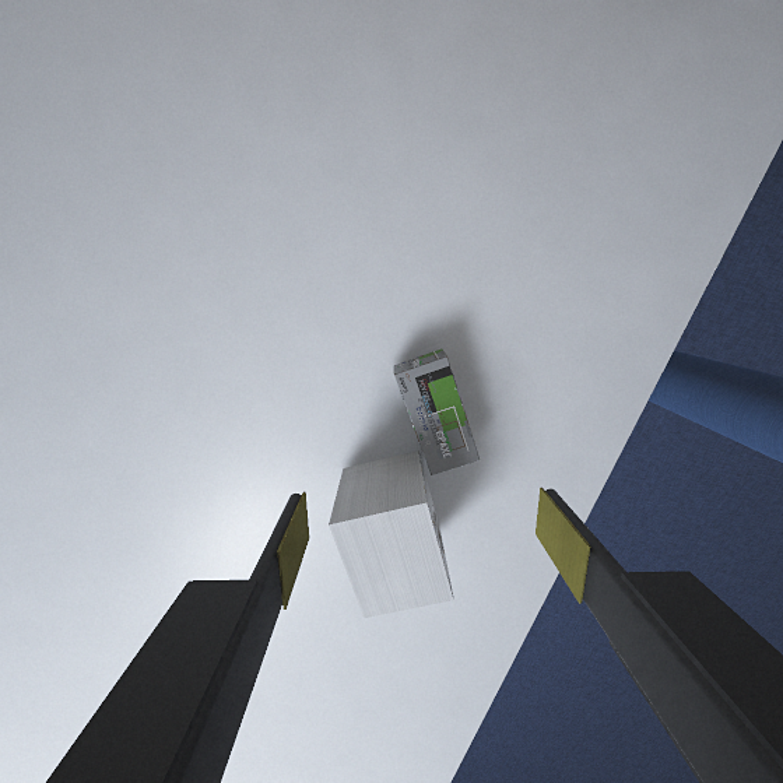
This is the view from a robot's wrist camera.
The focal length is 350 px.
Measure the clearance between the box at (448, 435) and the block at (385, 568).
5 millimetres

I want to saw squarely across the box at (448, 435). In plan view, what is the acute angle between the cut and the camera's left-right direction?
20°

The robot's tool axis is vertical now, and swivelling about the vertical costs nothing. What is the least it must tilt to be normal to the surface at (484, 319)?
0°

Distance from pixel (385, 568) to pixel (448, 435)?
114 millimetres

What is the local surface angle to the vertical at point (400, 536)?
90°

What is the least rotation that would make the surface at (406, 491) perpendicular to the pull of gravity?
90°

